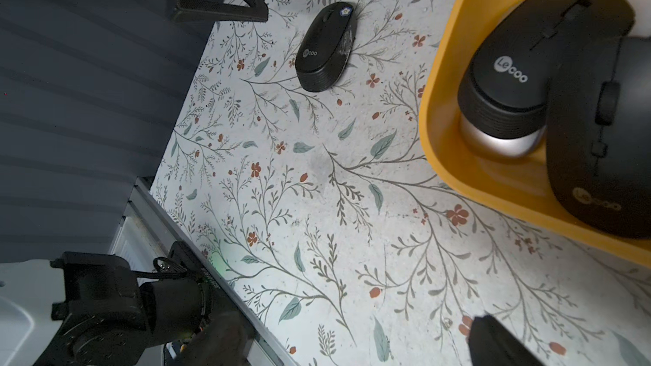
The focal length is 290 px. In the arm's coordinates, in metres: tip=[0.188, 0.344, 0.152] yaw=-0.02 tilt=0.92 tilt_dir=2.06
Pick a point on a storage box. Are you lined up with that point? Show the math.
Storage box: pixel (440, 89)
Spot straight below the gripper: (466, 292)
Gap right in the picture ≈ 0.011 m, after correcting for the viewing angle (in raw pixels, the point is left of the landing spot)
Gap up in the picture ≈ 0.120 m
Picture right, in the arm's axes = (cos(yaw), sin(yaw)) = (cos(-0.02), sin(-0.02)) = (1.000, -0.020)
Picture up, in the arm's axes = (-sin(yaw), cos(yaw)) = (0.020, 1.000)
Move = gap right × picture right + gap up × picture up = 0.011 × (1.000, -0.020) + 0.120 × (0.020, 1.000) = (0.013, 0.120) m
Goal = tip + move = (0.188, 0.344) + (0.013, 0.120) = (0.201, 0.464) m
Distance to move = √(0.013² + 0.120²) = 0.121 m
Lined up (within 0.02 m)? 0.121 ≥ 0.02, so no
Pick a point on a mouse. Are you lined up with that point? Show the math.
Mouse: pixel (326, 47)
Spot straight below the gripper: (466, 292)
Gap right in the picture ≈ -0.109 m
Gap up in the picture ≈ 0.217 m
Picture right, in the arm's axes = (cos(yaw), sin(yaw)) = (cos(-0.02), sin(-0.02)) = (1.000, -0.020)
Picture up, in the arm's axes = (-sin(yaw), cos(yaw)) = (0.020, 1.000)
Move = gap right × picture right + gap up × picture up = -0.109 × (1.000, -0.020) + 0.217 × (0.020, 1.000) = (-0.105, 0.219) m
Goal = tip + move = (0.188, 0.344) + (-0.105, 0.219) = (0.083, 0.563) m
Distance to move = √((-0.105)² + 0.219²) = 0.243 m
Lined up (within 0.02 m)? 0.243 ≥ 0.02, so no
